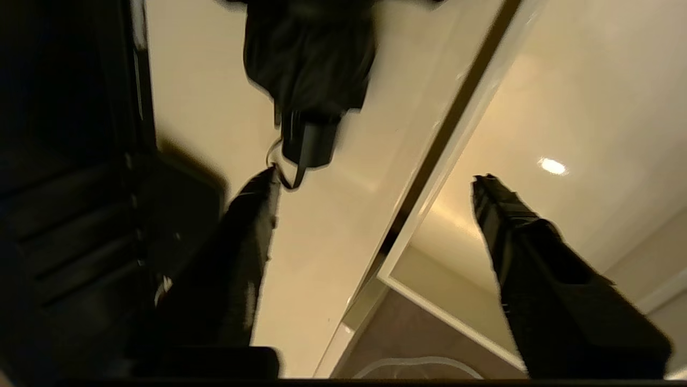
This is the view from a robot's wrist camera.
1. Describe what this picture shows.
A dim, tilted view past two dark gripper fingers shows a black bunched-up item with a thin loop on a pale surface, beside an open drawer or compartment with a light interior.
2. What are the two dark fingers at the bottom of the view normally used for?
gripping and picking up objects
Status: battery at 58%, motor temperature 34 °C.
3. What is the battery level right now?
The battery is at 58%.
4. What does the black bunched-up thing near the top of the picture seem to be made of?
It seems to be made of a soft, dark fabric.
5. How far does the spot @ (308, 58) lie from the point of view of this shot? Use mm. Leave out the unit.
191
